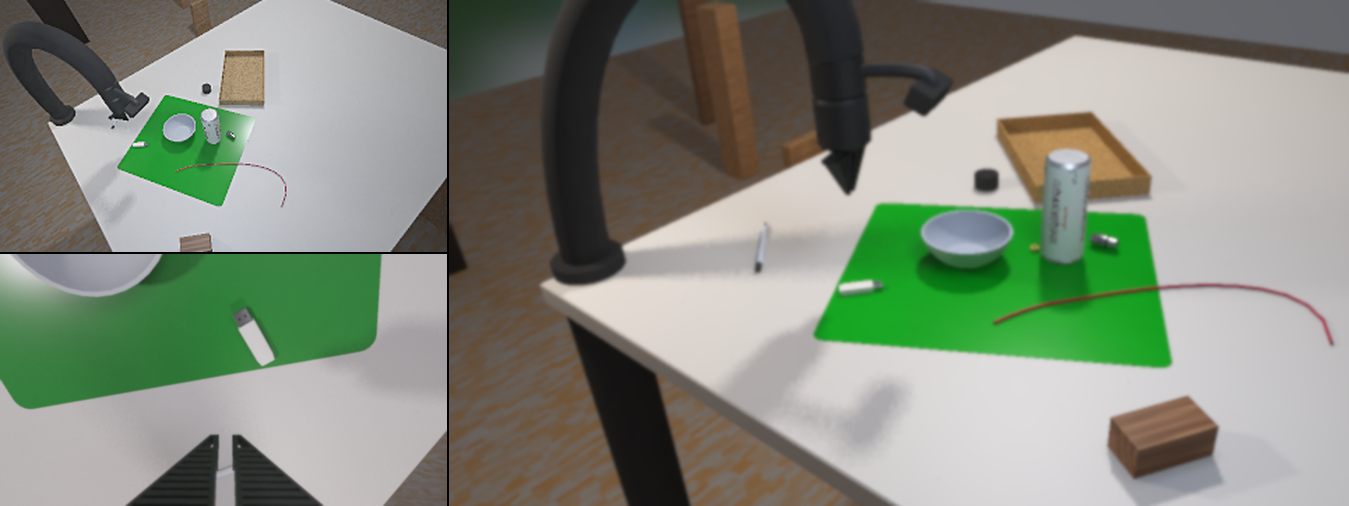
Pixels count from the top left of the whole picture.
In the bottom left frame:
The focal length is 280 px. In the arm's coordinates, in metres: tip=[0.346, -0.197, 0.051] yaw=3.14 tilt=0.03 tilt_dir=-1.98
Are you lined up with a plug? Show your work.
Plug: at (253, 337)
Where the gripper would land: (224, 353)
Error right in the image ~ 0.024 m
Error up in the image ~ 0.018 m
Image right, in the arm's axes = (cos(yaw), sin(yaw)) = (cos(3.14), sin(3.14)) = (-1.000, 0.002)
Image up, in the arm's axes = (-sin(yaw), cos(yaw)) = (-0.002, -1.000)
Move = error right * image right + error up * image up = 0.024 * (-1.000, 0.002) + 0.018 * (-0.002, -1.000) = (-0.024, -0.018) m
Target = tip + move = (0.346, -0.197) + (-0.024, -0.018) = (0.322, -0.215) m
Length of the move = sqrt((-0.024)**2 + (-0.018)**2) = 0.030 m
Lined up (within 0.02 m)? 0.030 >= 0.02, so no
